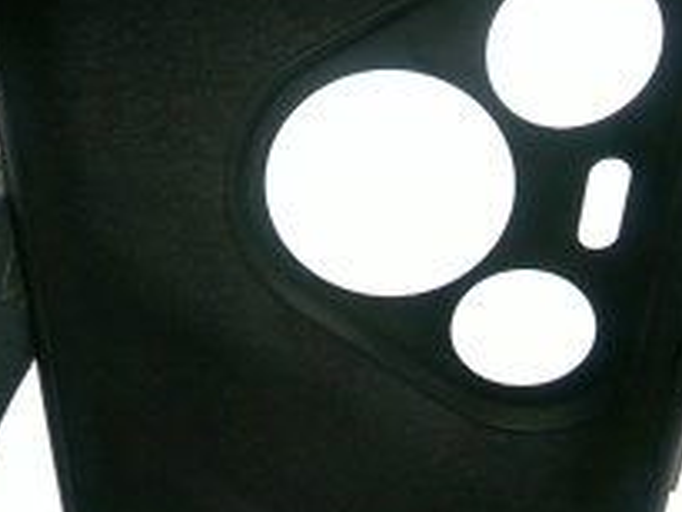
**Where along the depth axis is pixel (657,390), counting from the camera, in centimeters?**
8.2cm

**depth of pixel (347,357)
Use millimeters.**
82mm

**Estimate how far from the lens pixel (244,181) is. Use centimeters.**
7.3cm

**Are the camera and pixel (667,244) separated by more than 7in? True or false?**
False

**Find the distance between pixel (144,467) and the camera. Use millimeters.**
89mm

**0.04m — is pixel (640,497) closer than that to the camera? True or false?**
False

